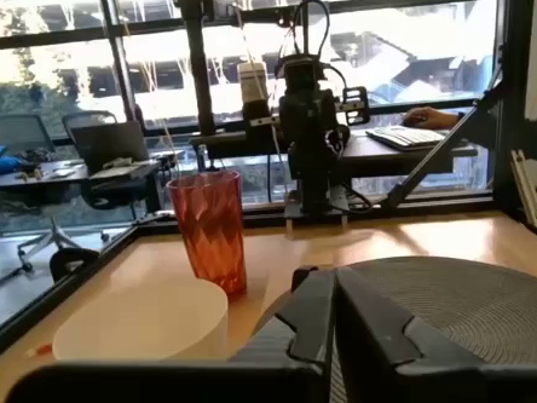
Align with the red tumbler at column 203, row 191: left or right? left
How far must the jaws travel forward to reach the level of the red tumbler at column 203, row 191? 34.7 cm
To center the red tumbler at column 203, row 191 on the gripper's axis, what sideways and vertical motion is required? left 12.2 cm; down 7.3 cm
